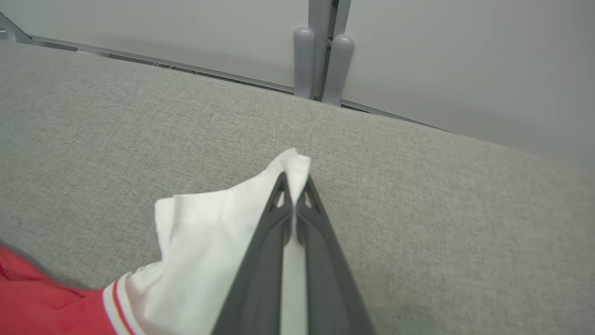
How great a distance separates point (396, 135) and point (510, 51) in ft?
1.025

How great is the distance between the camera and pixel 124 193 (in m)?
0.147

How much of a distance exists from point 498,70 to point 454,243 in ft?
1.225

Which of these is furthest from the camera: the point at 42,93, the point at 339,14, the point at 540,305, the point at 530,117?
the point at 530,117

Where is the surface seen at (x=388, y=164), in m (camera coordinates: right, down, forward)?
(0.066, -0.001, 0.163)

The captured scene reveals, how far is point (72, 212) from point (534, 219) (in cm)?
30.5

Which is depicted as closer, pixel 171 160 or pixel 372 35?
pixel 171 160

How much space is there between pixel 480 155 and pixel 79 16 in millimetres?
816

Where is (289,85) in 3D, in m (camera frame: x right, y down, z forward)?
(-0.017, -0.190, 0.541)

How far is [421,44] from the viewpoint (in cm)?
35.8

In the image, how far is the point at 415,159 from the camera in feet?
0.552

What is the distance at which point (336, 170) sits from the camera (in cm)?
15.8

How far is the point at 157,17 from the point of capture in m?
0.454

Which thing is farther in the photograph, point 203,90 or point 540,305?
point 203,90

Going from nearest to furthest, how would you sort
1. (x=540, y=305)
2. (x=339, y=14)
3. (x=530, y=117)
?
(x=540, y=305) < (x=339, y=14) < (x=530, y=117)

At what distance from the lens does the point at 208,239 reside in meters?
0.128

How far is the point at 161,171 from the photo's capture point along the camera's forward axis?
0.155 m

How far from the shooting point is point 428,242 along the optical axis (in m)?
0.137

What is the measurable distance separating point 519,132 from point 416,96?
230 mm

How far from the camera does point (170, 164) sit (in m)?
0.158

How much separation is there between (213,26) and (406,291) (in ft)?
1.692

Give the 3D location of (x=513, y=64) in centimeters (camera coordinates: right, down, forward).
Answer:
(33.7, -15.6, 33.7)

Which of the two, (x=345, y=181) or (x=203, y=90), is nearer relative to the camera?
(x=345, y=181)
